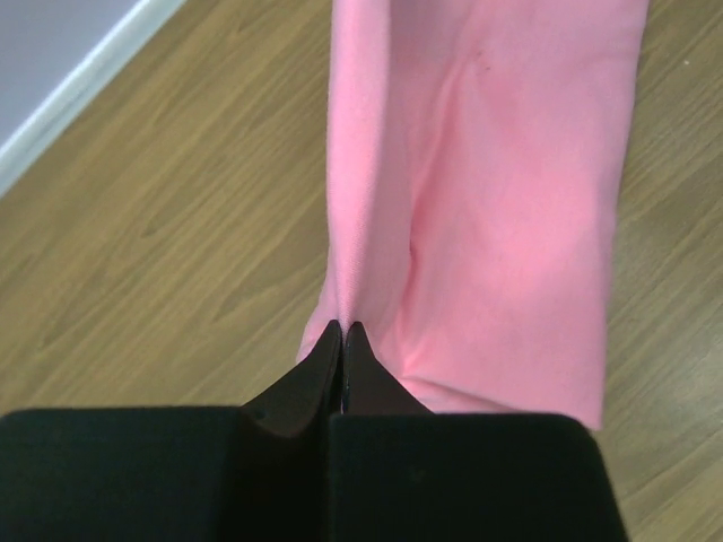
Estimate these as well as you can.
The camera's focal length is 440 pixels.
Camera distance of the spot at (2, 347)? About 35.1cm
quick q: the spot at (638, 331) under 10cm from the cam? Write 1 for yes and 0 for no. 0
Please give distance of the spot at (264, 198) from the spot at (493, 117). About 15.9cm
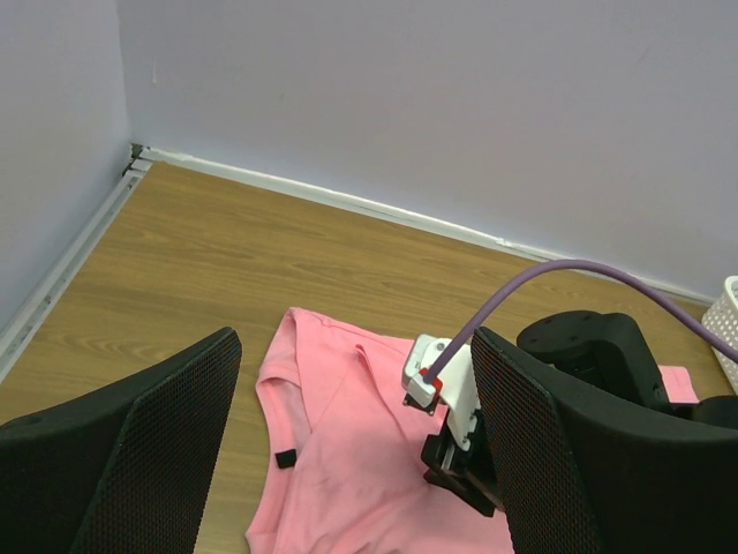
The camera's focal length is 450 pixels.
Camera distance of the spot at (305, 533)? About 38.1cm
quick q: the spot at (254, 495) under 89cm from the cam? Write 1 for yes and 0 for no. 1
Please give distance of the spot at (112, 414) from the spot at (428, 382). About 24.5cm
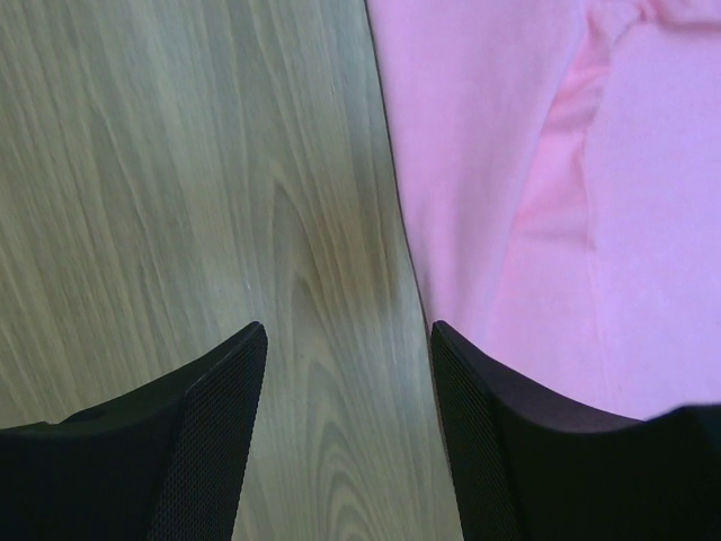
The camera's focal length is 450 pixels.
Camera distance of the spot at (515, 81)? About 20.0cm
quick q: the spot at (331, 292) under 9.5cm from the cam? Write 1 for yes and 0 for no. 0
Please give distance of the spot at (651, 138) from the spot at (670, 364). About 12.1cm
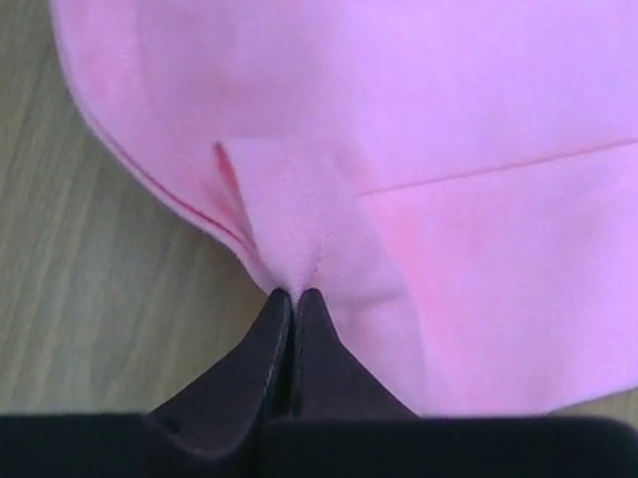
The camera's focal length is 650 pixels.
Camera distance of the spot at (148, 222)? About 20.9cm
quick q: the spot at (168, 240) under 50cm from the cam? Write 1 for yes and 0 for no. 1
Please give distance of the spot at (321, 475) from the spot at (130, 299). About 18.5cm
